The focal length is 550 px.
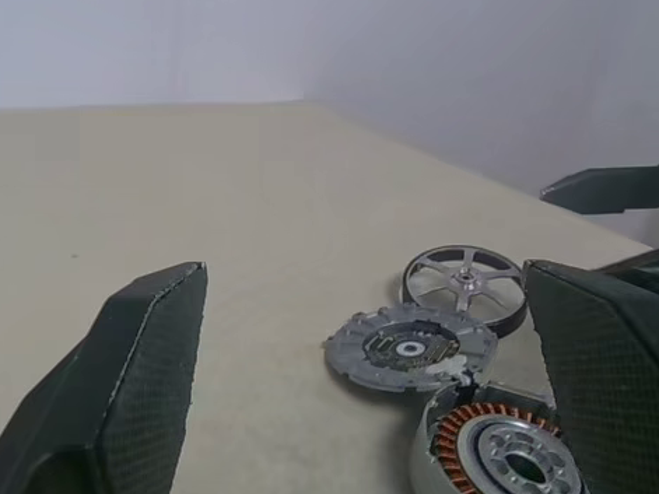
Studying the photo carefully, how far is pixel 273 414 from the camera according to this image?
24.1 centimetres

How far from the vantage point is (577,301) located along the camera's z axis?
85 millimetres

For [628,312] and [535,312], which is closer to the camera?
[628,312]

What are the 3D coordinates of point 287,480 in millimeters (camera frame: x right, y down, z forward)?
(-16, 89, 212)

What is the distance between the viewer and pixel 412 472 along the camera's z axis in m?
0.221

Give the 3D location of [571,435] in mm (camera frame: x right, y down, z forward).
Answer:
(37, 29, 87)

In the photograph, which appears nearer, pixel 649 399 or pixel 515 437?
pixel 649 399

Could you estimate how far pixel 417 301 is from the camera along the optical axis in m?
0.329

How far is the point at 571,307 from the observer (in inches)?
3.42

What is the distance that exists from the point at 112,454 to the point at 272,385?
20.2cm

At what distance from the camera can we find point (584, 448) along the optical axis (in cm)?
8.3

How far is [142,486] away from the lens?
67 mm

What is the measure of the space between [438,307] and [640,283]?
13.5cm

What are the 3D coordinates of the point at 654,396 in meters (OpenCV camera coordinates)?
(0.039, 0.018, 0.067)

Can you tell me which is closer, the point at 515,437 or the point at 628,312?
the point at 628,312

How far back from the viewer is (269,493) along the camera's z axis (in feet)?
0.674

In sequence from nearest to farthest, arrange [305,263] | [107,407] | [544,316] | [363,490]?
[107,407], [544,316], [363,490], [305,263]

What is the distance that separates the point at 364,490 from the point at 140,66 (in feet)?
1.910

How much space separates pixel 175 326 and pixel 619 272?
203mm

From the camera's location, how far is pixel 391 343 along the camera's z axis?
285 mm

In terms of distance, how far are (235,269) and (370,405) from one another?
0.130 m

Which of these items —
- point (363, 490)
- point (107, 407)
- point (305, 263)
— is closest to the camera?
point (107, 407)

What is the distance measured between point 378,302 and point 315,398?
10.2cm
